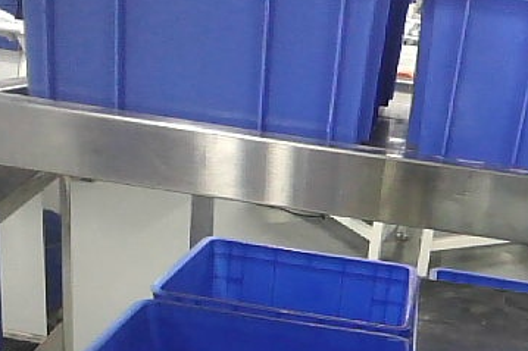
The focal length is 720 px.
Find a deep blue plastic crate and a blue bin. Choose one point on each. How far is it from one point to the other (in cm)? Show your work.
Deep blue plastic crate: at (233, 276), depth ≈ 144.9 cm
Blue bin: at (246, 37), depth ≈ 62.4 cm
Difference across the image ≈ 25.6 cm
Depth difference = 144.9 - 62.4 = 82.5 cm
Distance = sqrt(difference across the image^2 + depth difference^2) = sqrt(25.6^2 + 82.5^2) = 86.4 cm
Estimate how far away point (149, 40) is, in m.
0.63
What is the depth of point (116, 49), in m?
0.63
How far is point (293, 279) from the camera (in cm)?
144.2
